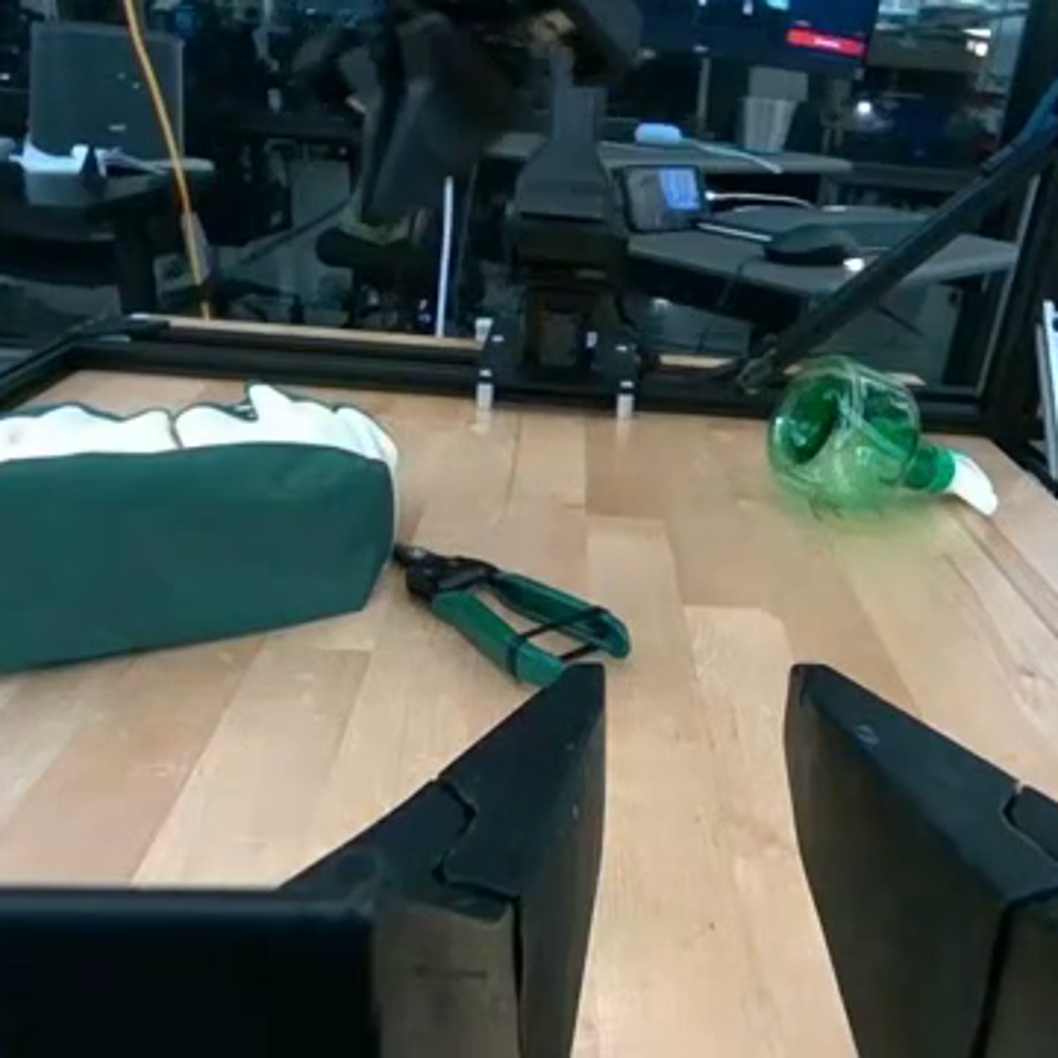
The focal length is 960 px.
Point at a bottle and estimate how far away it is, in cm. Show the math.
Pixel: (847, 451)
Opposite edges: (880, 507), (883, 375)
Size in the image = sqrt((883 - 880)**2 + (507 - 375)**2) = 132 px
True size ~ 8.4 cm
Depth = focal length * true size / size in the image = 960 * 8.4 / 132 = 61.1 cm
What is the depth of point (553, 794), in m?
0.072
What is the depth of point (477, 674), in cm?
40.7
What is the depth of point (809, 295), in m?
0.998
